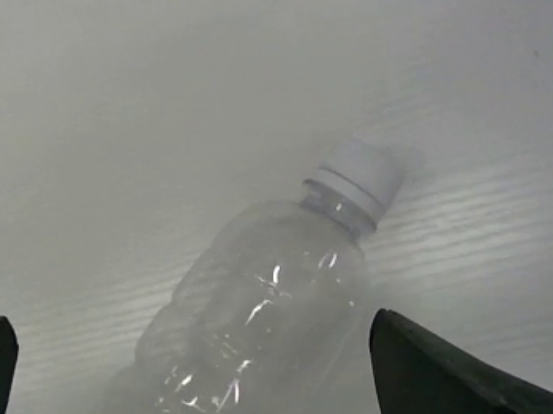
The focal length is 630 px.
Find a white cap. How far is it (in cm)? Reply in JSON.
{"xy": [362, 173], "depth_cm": 26.4}
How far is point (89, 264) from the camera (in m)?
0.29
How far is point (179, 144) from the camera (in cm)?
28.4
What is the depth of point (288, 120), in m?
0.27
